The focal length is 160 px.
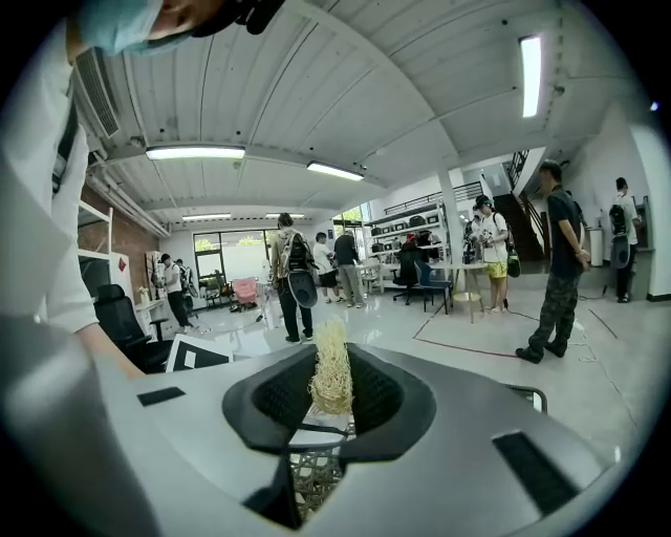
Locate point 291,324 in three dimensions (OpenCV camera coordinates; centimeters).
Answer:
(-52.6, 74.1, 187.6)

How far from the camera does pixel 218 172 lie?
214.6 cm

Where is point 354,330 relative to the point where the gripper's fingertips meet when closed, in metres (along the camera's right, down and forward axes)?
(0.288, 0.830, 1.922)

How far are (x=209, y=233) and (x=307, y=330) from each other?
483.0 cm

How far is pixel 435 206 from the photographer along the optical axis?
2.674 metres

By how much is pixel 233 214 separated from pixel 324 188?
9.591 feet

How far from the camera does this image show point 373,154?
2.193 meters

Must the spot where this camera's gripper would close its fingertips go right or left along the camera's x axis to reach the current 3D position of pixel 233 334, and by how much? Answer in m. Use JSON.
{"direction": "left", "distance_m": 1.709}

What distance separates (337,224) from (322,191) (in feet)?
4.921

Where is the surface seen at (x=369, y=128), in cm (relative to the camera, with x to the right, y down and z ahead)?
(50.8, -196.0, 181.7)

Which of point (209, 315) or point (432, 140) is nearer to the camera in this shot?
point (432, 140)

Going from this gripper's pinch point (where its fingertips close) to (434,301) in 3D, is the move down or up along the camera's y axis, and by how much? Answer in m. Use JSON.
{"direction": "down", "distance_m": 0.579}

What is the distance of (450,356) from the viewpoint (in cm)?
113.8

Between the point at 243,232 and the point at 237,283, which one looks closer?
the point at 237,283

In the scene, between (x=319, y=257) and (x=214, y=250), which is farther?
(x=214, y=250)

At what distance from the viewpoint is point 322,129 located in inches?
69.95

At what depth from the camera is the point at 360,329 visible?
2.042 m

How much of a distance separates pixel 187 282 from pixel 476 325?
18.977 feet

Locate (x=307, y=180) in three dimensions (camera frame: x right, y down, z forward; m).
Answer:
(-0.564, -1.814, 3.135)

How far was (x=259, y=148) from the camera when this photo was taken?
1.883m

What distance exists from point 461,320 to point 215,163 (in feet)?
13.897

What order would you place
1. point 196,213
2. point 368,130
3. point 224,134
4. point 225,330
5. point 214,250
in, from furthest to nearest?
1. point 214,250
2. point 196,213
3. point 225,330
4. point 368,130
5. point 224,134

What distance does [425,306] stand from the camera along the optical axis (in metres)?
2.179

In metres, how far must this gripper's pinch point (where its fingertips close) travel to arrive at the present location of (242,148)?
2.301

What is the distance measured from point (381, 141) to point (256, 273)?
5.198m

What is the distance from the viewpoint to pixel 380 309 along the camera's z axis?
2.590 m

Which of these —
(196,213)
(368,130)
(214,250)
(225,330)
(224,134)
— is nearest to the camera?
(224,134)
